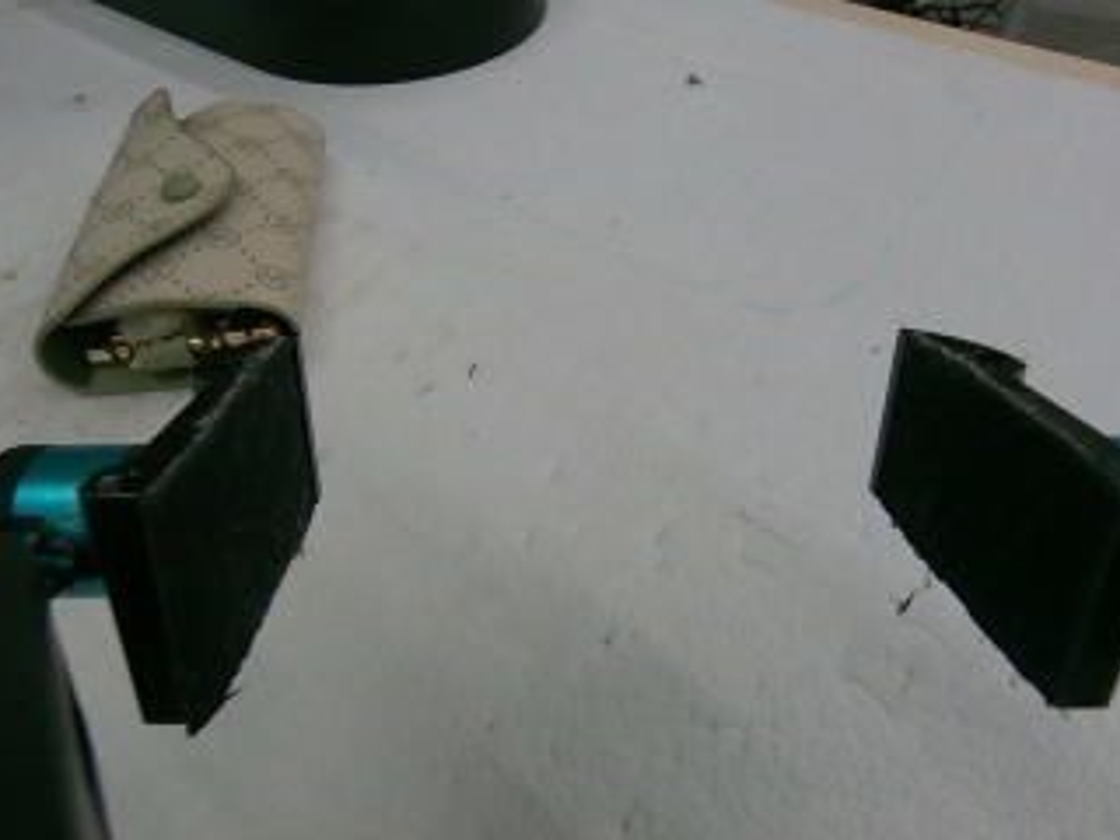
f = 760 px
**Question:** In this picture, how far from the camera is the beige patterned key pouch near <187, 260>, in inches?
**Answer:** ~7.4 in

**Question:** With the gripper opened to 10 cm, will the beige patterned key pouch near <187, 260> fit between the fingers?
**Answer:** yes

